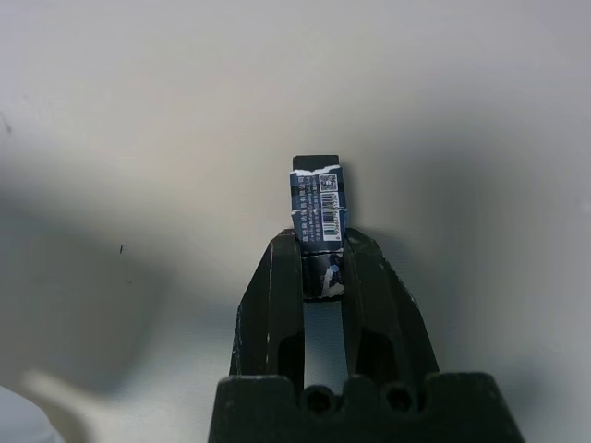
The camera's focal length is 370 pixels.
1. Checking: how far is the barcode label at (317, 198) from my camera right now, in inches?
4.3 in.
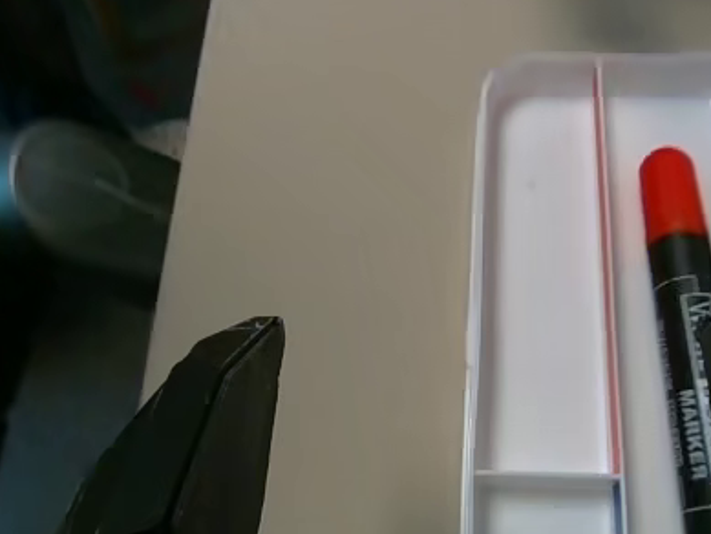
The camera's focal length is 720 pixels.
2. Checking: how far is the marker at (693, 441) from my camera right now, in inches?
6.6 in.
